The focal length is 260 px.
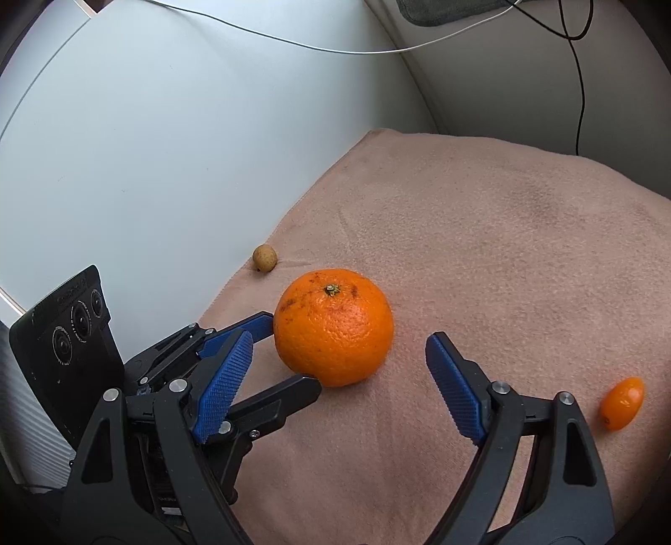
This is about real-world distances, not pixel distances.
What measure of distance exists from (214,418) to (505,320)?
0.15 metres

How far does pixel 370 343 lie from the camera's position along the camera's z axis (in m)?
0.13

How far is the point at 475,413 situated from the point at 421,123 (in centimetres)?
44.8

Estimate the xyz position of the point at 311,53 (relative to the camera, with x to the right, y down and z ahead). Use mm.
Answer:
(-32, -264, 242)

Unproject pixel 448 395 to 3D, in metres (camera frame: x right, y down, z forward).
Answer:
(0.042, 0.050, 0.083)

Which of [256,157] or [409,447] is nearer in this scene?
[409,447]

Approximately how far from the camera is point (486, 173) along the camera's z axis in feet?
0.60

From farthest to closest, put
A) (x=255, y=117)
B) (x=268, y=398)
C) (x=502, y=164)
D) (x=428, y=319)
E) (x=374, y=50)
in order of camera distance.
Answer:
(x=374, y=50) > (x=255, y=117) > (x=502, y=164) > (x=428, y=319) > (x=268, y=398)

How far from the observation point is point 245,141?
24.9 cm

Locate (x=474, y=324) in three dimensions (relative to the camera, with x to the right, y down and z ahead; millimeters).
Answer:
(80, 35, 133)

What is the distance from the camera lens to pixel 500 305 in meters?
0.13

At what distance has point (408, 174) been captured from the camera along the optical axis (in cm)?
24.1

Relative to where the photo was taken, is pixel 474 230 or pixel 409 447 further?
pixel 474 230

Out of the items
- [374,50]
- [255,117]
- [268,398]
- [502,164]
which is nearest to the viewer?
[268,398]

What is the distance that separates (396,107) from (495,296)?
0.34 meters

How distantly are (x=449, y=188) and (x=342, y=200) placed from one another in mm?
117

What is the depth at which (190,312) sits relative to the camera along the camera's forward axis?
278 mm

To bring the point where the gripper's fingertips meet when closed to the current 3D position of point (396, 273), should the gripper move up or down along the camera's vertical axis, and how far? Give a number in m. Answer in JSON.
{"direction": "up", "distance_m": 0.030}

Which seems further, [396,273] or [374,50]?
[374,50]

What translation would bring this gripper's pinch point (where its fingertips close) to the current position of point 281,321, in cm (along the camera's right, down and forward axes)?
(-3.2, -0.5, 1.1)

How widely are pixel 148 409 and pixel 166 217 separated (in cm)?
22.8

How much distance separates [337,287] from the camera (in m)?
0.14

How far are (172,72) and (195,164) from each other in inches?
4.37

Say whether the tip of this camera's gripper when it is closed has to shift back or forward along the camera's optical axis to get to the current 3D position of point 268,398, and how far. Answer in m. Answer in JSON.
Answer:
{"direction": "back", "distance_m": 0.028}

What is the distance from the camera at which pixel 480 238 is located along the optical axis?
6.27 inches

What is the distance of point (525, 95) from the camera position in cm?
21.5

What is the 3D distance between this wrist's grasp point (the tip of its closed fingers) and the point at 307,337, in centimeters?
1.6
